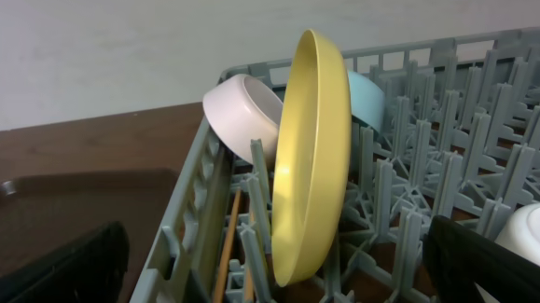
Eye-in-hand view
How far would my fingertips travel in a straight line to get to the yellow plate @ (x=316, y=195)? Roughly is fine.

6 centimeters.

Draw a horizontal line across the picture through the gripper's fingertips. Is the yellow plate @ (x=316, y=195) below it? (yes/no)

No.

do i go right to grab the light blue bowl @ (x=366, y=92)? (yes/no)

Yes.

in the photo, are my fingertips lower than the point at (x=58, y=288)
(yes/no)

No.

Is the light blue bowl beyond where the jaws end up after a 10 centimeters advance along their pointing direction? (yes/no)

Yes.

